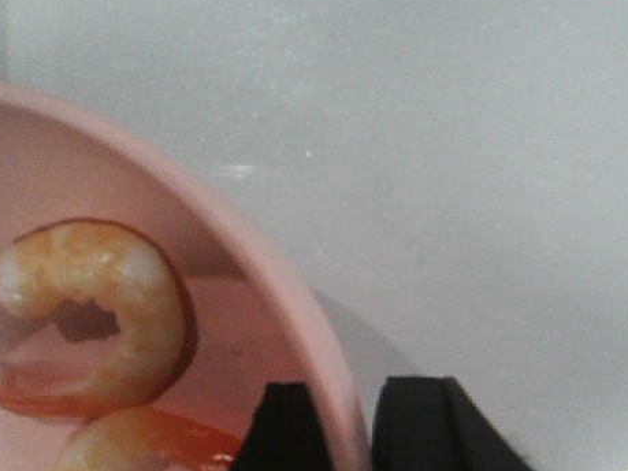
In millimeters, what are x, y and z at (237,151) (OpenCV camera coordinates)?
(-18, -19, 157)

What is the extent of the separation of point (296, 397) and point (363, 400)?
5.2cm

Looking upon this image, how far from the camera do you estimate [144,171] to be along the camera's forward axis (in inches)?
5.18

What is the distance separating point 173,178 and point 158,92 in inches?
0.91

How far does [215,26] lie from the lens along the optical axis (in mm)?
157

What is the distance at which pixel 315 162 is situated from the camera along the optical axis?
15.3 cm

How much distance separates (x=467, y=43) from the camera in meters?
0.14

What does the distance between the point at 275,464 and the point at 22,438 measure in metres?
0.10

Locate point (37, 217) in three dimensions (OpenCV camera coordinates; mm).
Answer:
(-56, -4, 140)

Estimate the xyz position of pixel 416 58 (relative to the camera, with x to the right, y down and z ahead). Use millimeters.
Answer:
(22, -39, 147)

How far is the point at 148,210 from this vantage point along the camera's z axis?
137 mm

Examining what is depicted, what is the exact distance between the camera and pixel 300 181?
153 millimetres

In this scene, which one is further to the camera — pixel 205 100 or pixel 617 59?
pixel 205 100

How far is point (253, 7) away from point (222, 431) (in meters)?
0.10

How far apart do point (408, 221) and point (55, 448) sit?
95mm

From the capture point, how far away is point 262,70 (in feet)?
0.51

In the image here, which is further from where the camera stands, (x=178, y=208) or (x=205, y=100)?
(x=205, y=100)

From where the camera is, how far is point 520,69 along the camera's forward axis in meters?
0.14

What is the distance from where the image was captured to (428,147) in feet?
0.48

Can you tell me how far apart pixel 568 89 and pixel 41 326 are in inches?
4.97
